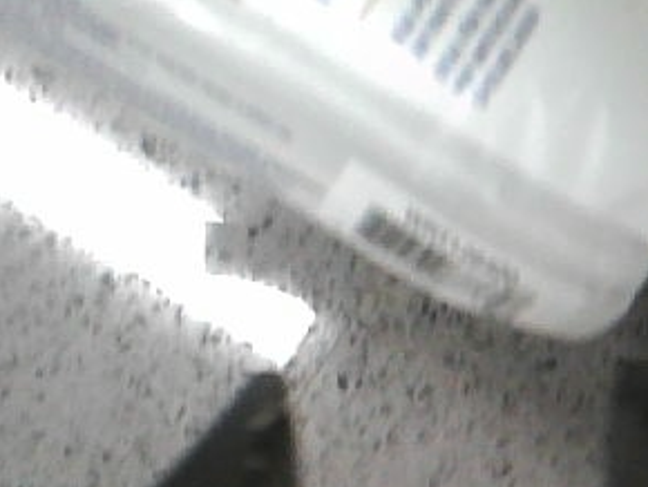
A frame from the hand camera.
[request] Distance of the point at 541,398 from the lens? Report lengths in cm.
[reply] 24.0 centimetres
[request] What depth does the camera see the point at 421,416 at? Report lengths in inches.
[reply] 9.5 inches
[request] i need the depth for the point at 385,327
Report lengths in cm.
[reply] 24.0 centimetres
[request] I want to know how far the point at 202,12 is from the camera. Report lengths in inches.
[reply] 6.6 inches
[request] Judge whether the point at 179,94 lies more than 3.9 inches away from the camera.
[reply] Yep
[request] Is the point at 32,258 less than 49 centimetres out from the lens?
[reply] Yep
